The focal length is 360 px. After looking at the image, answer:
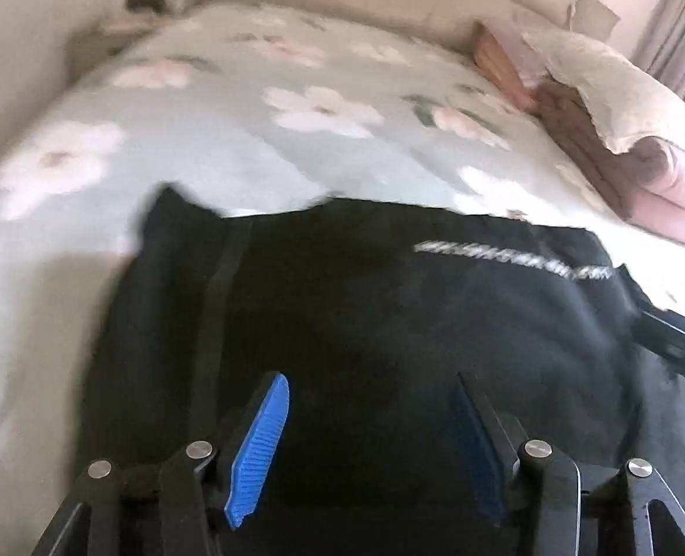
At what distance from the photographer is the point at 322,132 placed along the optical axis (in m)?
0.475

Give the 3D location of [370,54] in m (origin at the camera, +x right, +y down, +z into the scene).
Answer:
(0.065, -0.631, 0.876)

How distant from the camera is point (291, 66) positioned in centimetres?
65.3

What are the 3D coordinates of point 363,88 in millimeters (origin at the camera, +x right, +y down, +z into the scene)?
(35, -377, 647)

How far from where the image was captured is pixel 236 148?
0.403 metres

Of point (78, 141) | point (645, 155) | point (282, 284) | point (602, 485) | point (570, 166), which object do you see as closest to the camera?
point (602, 485)

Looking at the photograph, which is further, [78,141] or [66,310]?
[78,141]

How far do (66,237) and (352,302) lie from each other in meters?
0.278

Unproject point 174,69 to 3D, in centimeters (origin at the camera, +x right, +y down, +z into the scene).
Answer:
(-32.2, -38.5, 53.9)

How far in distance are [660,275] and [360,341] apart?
727mm

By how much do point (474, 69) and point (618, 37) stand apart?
121.1cm

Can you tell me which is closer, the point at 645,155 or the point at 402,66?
the point at 645,155

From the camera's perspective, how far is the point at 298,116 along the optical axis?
1.621 feet

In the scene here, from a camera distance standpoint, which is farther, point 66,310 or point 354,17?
point 354,17

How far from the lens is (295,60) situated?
2.239 feet

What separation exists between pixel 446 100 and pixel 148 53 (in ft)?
2.270

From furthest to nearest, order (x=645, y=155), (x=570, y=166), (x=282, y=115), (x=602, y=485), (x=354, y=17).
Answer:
(x=354, y=17) > (x=570, y=166) > (x=645, y=155) > (x=282, y=115) > (x=602, y=485)

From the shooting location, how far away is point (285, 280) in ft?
0.633

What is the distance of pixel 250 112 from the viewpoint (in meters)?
0.473

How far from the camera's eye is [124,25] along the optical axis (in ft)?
3.217

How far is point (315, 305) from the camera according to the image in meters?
0.182

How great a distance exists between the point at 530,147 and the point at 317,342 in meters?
0.779

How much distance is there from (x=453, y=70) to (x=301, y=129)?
86.4 cm
